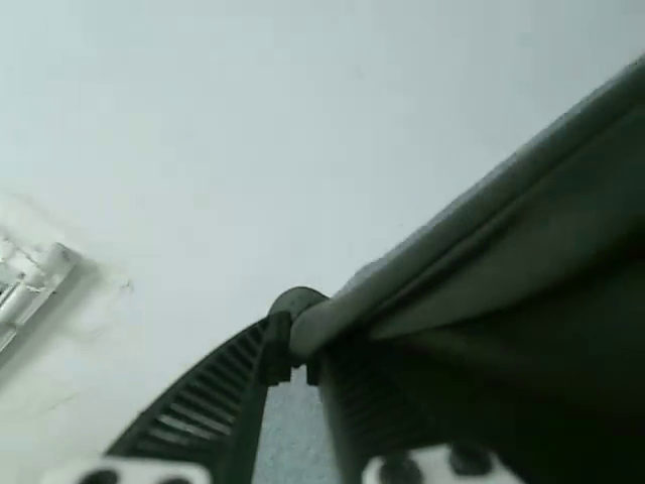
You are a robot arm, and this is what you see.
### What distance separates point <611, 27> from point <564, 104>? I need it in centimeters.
Approx. 7.7 cm

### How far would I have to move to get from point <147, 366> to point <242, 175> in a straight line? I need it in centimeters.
Approx. 28.2 cm

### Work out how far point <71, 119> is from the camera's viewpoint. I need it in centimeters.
Approx. 42.6 cm

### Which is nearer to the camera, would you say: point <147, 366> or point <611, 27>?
Point <611, 27>

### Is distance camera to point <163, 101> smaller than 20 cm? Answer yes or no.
No

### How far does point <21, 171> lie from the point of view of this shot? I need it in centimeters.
Approx. 44.1 cm

